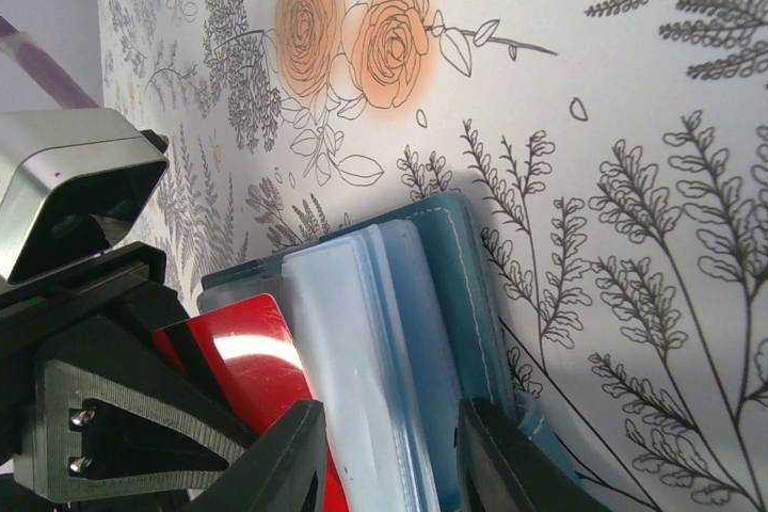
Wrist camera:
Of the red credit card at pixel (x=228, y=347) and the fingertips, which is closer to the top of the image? The red credit card at pixel (x=228, y=347) is nearer the top of the image than the fingertips.
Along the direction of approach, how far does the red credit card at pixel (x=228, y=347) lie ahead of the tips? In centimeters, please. The red credit card at pixel (x=228, y=347) is 4.7 cm ahead.
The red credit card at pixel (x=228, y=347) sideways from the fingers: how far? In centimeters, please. Probably 5.4 cm left.
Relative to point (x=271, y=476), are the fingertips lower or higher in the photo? In the photo, the fingertips appear higher than point (x=271, y=476).
